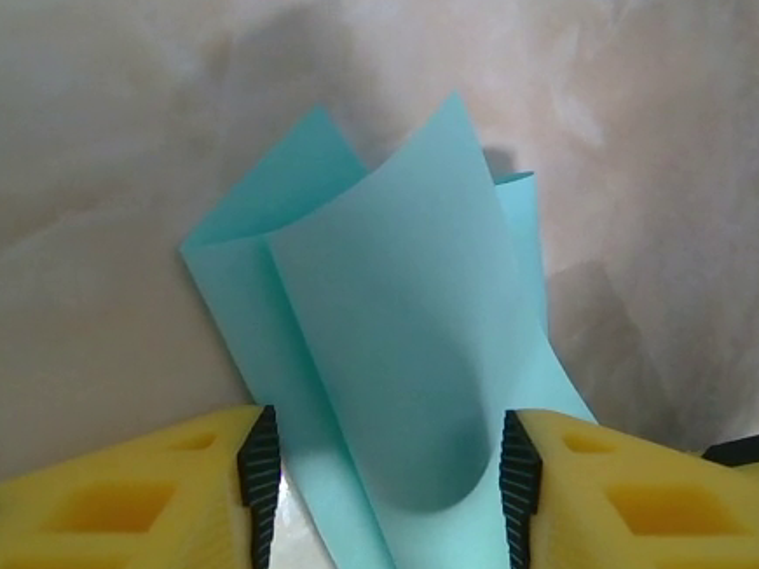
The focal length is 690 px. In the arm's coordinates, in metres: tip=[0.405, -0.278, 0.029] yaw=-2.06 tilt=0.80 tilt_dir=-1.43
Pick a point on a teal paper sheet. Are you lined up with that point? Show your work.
Teal paper sheet: at (376, 301)
Going straight down, the gripper lands at: (369, 429)
Error right in the image ≈ -0.001 m
Error up in the image ≈ 0.020 m
Image right, in the arm's axes = (cos(yaw), sin(yaw)) = (cos(-2.06), sin(-2.06)) = (-0.470, -0.883)
Image up, in the arm's axes = (-sin(yaw), cos(yaw)) = (0.883, -0.470)
Move = error right * image right + error up * image up = -0.001 * (-0.470, -0.883) + 0.020 * (0.883, -0.470) = (0.018, -0.009) m
Target = tip + move = (0.405, -0.278) + (0.018, -0.009) = (0.423, -0.287) m
Distance to move = sqrt(0.018^2 + (-0.009)^2) = 0.02012 m
Lined up (within 0.02 m)? 0.02012 >= 0.02, so no
